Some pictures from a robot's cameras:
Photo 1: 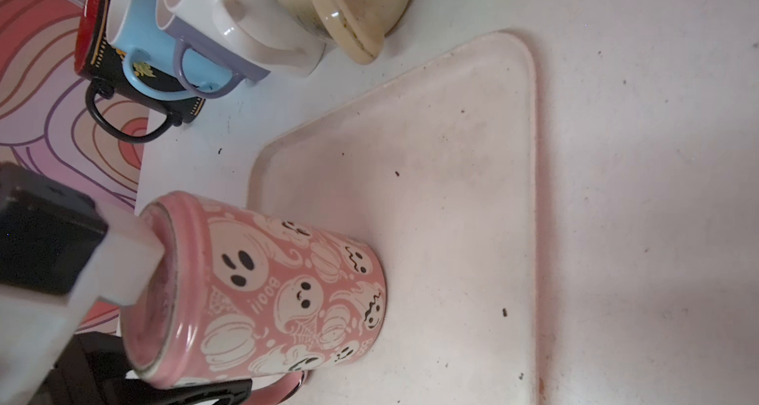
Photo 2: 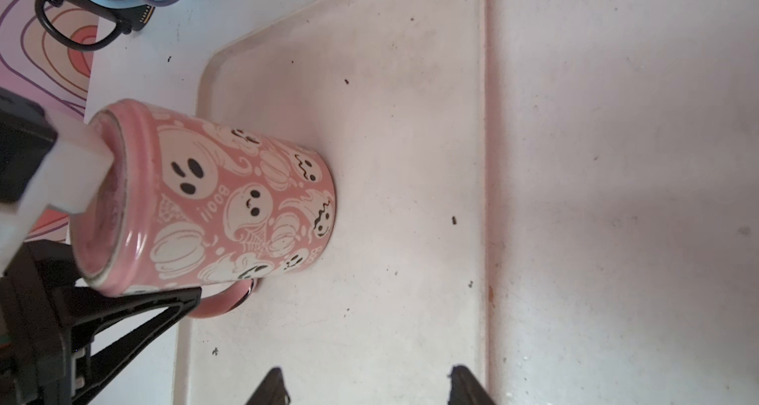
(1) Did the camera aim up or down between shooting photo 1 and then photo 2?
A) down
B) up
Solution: A
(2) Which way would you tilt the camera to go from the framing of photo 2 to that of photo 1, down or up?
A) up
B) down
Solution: A
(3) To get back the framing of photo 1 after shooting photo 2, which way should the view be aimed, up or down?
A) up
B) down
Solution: A
